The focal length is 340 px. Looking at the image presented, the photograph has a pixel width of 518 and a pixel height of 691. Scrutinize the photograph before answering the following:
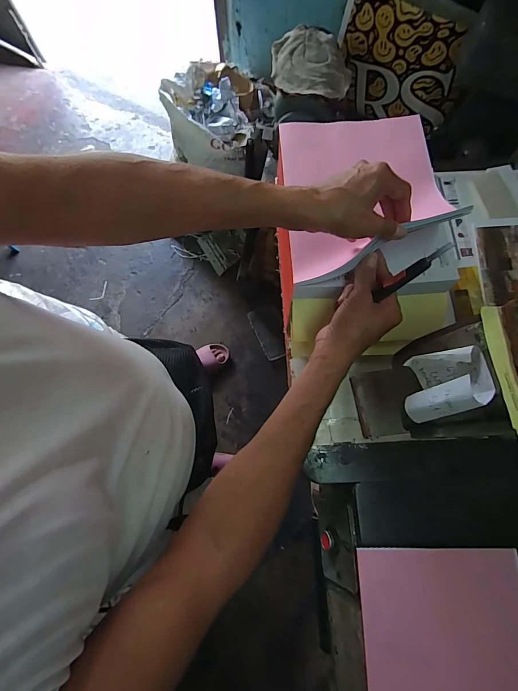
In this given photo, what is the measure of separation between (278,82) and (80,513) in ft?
3.003

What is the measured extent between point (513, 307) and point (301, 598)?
135.4cm

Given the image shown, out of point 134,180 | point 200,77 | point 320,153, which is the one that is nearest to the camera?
point 134,180

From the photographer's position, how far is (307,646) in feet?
3.907

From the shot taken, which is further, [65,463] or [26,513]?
[65,463]

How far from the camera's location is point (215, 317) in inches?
62.37

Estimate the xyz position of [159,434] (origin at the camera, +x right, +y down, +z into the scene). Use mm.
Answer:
(-103, 91, 352)

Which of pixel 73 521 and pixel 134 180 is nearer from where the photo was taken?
pixel 73 521

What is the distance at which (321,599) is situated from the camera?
3.921 ft

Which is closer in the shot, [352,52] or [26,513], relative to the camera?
[26,513]

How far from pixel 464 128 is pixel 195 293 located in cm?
117.2

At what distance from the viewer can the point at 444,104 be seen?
2.921 feet

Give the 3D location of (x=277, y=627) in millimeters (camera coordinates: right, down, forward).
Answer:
(65, 1022, 1237)

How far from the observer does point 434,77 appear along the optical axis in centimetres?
84.3

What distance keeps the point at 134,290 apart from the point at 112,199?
4.688 feet

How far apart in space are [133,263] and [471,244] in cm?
148.9

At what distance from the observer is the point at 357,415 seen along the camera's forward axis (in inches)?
21.41

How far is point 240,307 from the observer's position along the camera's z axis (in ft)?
5.143

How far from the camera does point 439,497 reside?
1.670 feet

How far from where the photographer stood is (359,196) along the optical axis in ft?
1.111

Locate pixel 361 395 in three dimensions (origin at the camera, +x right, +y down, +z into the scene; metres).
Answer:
(0.161, 0.079, 0.536)

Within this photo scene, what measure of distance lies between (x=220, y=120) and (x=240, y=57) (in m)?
0.357

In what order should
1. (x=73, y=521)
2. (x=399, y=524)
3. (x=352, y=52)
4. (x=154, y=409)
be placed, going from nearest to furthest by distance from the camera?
1. (x=73, y=521)
2. (x=154, y=409)
3. (x=399, y=524)
4. (x=352, y=52)
